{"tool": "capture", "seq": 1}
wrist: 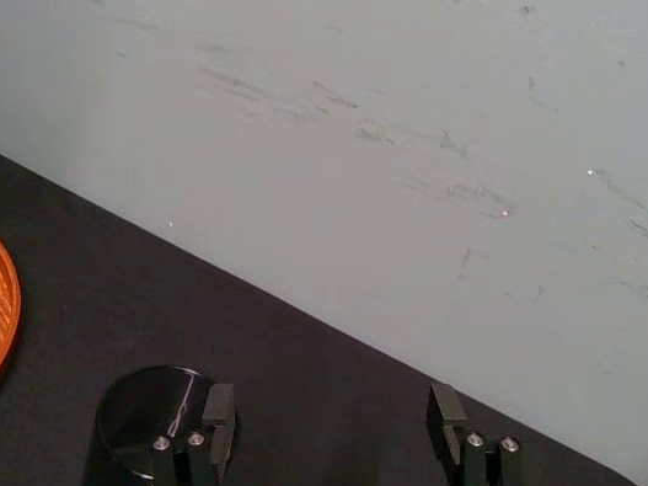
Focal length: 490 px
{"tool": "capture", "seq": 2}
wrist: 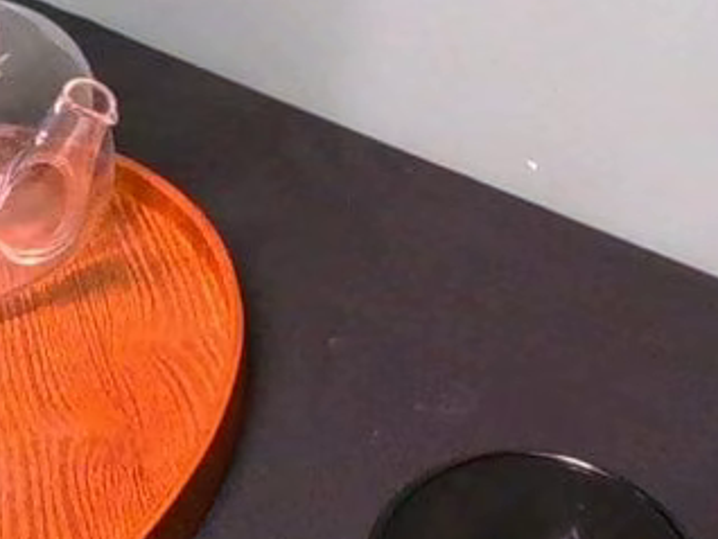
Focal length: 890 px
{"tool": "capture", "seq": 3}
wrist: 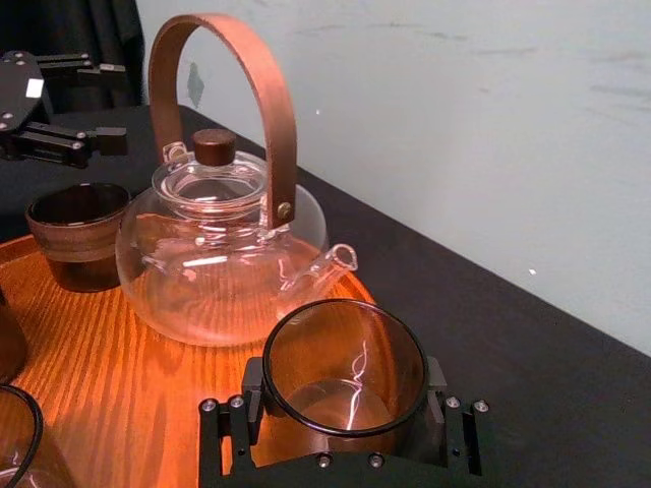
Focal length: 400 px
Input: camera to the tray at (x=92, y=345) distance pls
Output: 0.258 m
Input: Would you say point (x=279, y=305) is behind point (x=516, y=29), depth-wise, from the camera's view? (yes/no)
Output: No
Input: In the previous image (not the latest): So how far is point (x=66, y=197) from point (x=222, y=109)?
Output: 0.197 m
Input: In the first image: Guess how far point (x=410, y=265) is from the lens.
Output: 0.410 m
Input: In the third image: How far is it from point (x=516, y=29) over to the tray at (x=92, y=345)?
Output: 0.367 m
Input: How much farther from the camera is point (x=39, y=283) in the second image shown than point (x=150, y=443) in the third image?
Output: 0.129 m
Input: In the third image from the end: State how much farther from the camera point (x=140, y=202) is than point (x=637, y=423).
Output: 0.067 m
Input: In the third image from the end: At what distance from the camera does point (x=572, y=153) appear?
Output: 0.348 m
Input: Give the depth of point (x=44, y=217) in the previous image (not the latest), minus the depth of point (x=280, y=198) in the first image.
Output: -0.126 m
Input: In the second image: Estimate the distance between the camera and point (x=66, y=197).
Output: 0.297 m
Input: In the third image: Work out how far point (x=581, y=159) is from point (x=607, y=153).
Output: 0.017 m
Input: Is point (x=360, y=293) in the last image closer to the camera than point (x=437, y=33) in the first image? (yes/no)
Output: Yes
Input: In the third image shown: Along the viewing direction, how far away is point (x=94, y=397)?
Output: 0.226 m
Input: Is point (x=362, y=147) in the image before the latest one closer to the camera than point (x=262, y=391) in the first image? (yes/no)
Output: No
